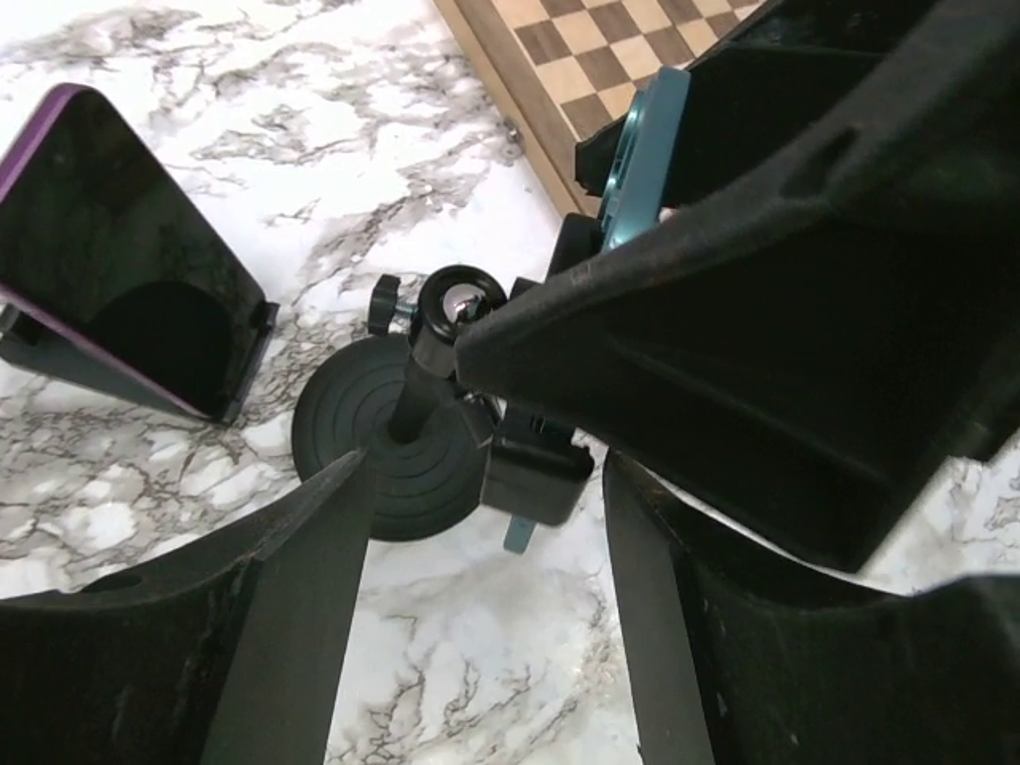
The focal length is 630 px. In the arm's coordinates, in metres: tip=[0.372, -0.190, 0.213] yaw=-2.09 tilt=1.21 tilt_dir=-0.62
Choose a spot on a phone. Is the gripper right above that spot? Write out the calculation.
Phone: at (646, 152)
Going straight down, the gripper lands at: (486, 469)
Error right in the image: about 0.016 m
Error up in the image: about 0.050 m
Image right, in the arm's axes = (cos(yaw), sin(yaw)) = (cos(-2.09), sin(-2.09)) = (-0.496, -0.868)
Image up, in the arm's axes = (-sin(yaw), cos(yaw)) = (0.868, -0.496)
Move = error right * image right + error up * image up = 0.016 * (-0.496, -0.868) + 0.050 * (0.868, -0.496) = (0.035, -0.039) m
Target = tip + move = (0.372, -0.190) + (0.035, -0.039) = (0.407, -0.229) m
Length of the move = sqrt(0.035^2 + (-0.039)^2) = 0.052 m
Lined up (within 0.02 m)? 0.052 >= 0.02, so no
